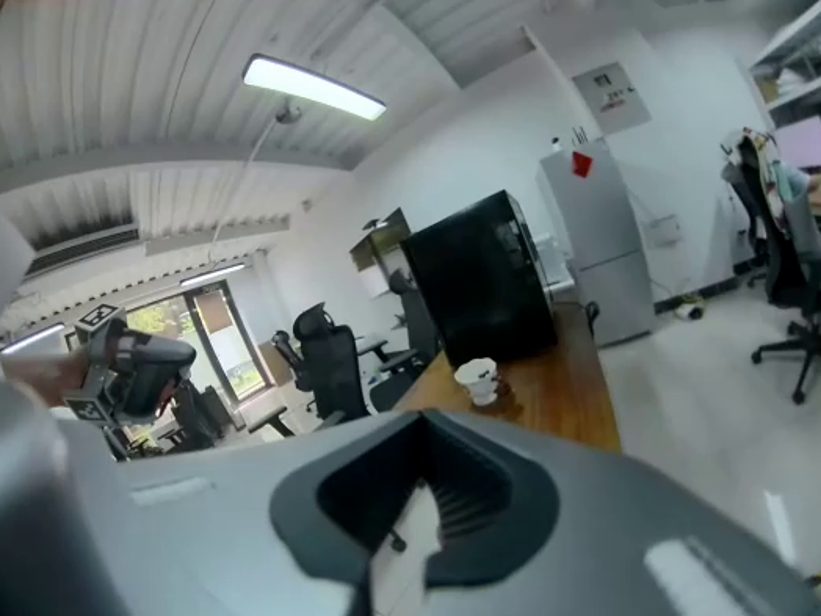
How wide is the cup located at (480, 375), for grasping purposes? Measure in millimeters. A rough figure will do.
91 mm

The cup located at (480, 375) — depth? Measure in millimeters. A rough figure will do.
548 mm

